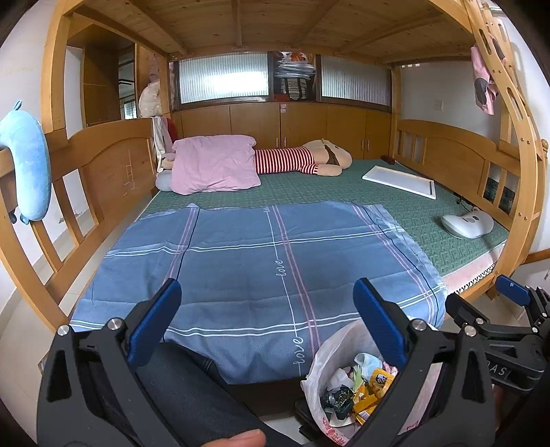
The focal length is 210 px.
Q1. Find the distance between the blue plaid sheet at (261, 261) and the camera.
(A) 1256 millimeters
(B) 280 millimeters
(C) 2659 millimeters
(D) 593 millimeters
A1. (D) 593 millimeters

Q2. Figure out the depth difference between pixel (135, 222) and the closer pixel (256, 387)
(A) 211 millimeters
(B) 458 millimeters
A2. (B) 458 millimeters

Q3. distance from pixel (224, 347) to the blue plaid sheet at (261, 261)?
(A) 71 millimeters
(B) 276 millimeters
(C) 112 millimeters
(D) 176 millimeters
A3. (B) 276 millimeters

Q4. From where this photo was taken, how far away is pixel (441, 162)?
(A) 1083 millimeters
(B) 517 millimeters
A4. (A) 1083 millimeters

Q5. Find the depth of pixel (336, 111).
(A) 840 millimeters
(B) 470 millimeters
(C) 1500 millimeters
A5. (C) 1500 millimeters

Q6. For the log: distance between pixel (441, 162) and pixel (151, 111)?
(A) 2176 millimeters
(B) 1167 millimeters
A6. (A) 2176 millimeters

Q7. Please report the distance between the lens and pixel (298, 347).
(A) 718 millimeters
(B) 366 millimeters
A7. (B) 366 millimeters

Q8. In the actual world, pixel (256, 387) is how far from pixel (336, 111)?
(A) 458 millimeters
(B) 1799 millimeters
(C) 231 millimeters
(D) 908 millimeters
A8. (B) 1799 millimeters

